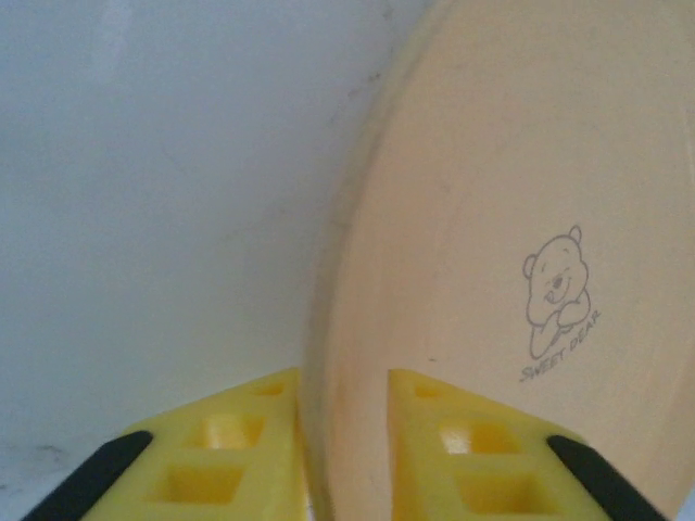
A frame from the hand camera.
Is the orange plate at <521, 217> nearer to the camera than the point at <167, 109>, or the other way round?

the point at <167, 109>

Which one is farther, camera-wise: the point at <595, 276> or the point at <384, 154>?

the point at <595, 276>

The point at <594, 423> or the point at <99, 49>: which one is farther away from the camera?

the point at <594, 423>

